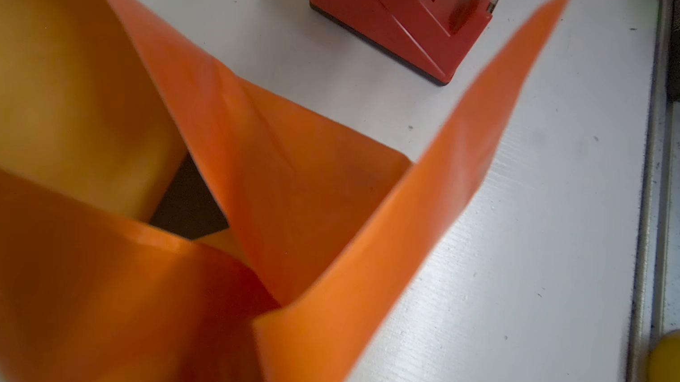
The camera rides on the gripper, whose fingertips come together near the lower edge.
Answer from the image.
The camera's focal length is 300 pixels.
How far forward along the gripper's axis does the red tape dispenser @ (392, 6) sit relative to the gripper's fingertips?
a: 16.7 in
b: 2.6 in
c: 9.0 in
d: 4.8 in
c
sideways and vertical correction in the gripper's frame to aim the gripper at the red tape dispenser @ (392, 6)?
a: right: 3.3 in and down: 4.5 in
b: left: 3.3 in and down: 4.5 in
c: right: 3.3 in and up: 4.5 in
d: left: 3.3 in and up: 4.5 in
c
